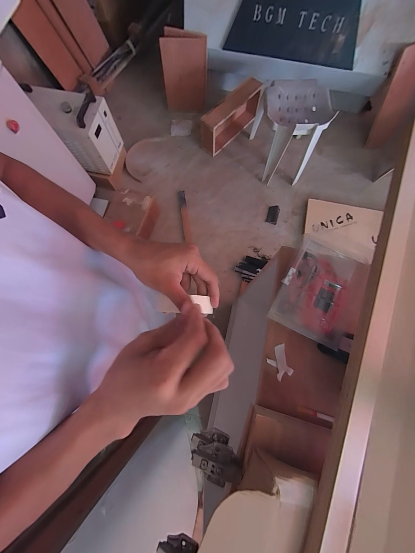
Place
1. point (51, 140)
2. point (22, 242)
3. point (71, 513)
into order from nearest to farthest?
point (22, 242) → point (71, 513) → point (51, 140)

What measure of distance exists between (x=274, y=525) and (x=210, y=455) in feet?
0.369

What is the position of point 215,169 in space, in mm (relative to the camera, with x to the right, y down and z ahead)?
(62, -819, 1646)

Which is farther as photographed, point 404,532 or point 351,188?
point 351,188

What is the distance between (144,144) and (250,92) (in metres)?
0.869

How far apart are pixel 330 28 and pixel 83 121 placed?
1592 millimetres

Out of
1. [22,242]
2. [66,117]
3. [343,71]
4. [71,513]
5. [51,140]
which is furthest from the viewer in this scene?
[343,71]

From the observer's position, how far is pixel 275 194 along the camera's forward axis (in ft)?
5.195

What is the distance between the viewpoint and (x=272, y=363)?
39.3 cm

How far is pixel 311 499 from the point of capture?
267mm

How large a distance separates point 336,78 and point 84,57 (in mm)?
1923

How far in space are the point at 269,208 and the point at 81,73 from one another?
1.844 m

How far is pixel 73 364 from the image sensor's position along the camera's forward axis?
240mm

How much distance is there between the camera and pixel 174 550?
32.0 centimetres

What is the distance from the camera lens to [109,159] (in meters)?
1.396

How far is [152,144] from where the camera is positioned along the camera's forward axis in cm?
171.1

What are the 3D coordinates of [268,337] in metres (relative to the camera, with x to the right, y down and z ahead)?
(0.120, 0.119, 0.416)

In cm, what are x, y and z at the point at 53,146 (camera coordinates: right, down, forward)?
(-73.2, -61.8, 101.5)

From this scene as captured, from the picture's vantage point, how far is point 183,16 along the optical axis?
5.008 ft

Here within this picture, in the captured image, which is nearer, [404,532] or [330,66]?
[404,532]

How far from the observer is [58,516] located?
1.617ft

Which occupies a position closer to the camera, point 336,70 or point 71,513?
point 71,513

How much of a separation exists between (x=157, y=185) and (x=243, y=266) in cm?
90.2
